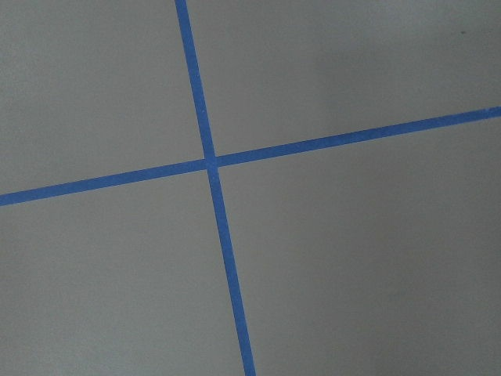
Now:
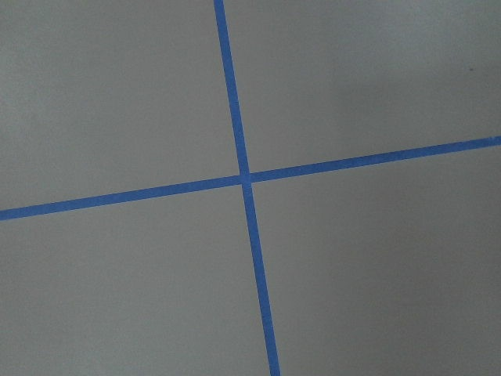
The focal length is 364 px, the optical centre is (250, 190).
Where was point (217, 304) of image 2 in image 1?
[184, 302]
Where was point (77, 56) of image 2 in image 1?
[14, 28]
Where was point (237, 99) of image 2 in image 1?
[199, 73]
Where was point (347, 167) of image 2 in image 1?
[324, 146]
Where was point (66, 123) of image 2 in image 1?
[6, 105]
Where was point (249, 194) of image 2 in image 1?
[215, 180]
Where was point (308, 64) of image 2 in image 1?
[279, 30]
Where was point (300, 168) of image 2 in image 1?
[272, 149]
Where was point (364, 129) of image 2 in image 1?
[343, 103]
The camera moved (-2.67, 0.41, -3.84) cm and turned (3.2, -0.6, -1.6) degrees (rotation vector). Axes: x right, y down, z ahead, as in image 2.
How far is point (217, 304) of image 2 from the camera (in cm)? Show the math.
In image 1: (184, 302)
Lens distortion: small
Without the rotation = (184, 302) rotated by (-3.2, 0.6, 1.6) degrees = (183, 323)
Disparity in x = 183 - 217 = -34 px
Pixels from centre = 183 - 250 = -67 px
Depth = (focal length * move right - pixels from centre * move ahead) / disparity = (364 * (-2.67) - (-67) * (-3.84)) / (-34) = (-971.88 - 257.28) / (-34) = -1229.16 / (-34) = 36.2 cm
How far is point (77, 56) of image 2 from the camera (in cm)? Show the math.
In image 1: (14, 28)
Lens distortion: small
Without the rotation = (14, 28) rotated by (-3.2, 0.6, 1.6) degrees = (29, 47)
Disparity in x = 29 - 77 = -48 px
Pixels from centre = 29 - 250 = -221 px
Depth = (focal length * move right - pixels from centre * move ahead) / disparity = (364 * (-2.67) - (-221) * (-3.84)) / (-48) = (-971.88 - 848.64) / (-48) = -1820.52 / (-48) = 37.9 cm
